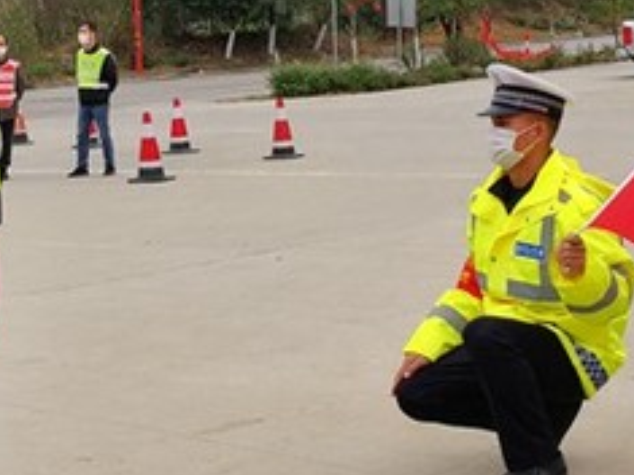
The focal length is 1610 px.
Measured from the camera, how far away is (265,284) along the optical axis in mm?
9323

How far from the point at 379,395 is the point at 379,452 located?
2.75 feet

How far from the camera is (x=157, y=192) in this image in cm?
1451

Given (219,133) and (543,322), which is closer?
(543,322)

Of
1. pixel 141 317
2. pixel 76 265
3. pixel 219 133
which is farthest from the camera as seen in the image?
pixel 219 133

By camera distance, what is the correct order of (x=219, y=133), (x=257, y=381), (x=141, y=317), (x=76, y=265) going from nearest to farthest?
(x=257, y=381)
(x=141, y=317)
(x=76, y=265)
(x=219, y=133)

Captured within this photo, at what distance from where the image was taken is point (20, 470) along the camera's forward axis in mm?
5720

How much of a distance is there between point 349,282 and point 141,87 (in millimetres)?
28740

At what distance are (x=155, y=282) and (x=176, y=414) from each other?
324 centimetres

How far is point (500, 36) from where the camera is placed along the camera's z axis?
54501 millimetres

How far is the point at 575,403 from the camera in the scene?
5319 millimetres

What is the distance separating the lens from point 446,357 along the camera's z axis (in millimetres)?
5337

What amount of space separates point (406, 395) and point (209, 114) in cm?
2027

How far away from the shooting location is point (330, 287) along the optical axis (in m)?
9.13

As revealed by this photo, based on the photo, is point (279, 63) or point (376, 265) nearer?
point (376, 265)

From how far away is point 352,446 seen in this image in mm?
5910

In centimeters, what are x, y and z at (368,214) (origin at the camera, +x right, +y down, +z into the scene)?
(38, -17, 1213)

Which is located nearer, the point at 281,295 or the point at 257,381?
the point at 257,381

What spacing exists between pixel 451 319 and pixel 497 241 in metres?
0.31

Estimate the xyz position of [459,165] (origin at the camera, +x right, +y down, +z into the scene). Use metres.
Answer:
(1.34, -0.67, 15.21)

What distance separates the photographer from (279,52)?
4727 centimetres

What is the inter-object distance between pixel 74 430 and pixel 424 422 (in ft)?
4.77

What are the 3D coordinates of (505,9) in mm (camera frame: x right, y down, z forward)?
(6924, -8386, 59476)
